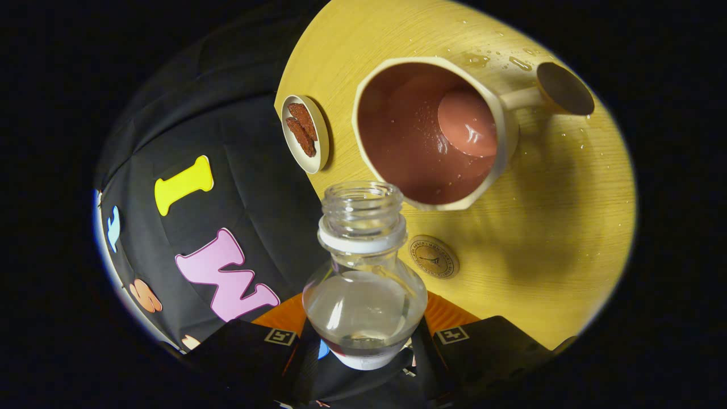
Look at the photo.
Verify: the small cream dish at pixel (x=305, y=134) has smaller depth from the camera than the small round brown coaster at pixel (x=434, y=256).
No
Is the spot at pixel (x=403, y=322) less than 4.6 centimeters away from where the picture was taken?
No
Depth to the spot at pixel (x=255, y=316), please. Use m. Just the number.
0.500
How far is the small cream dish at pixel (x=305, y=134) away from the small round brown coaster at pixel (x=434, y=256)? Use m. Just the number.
0.382
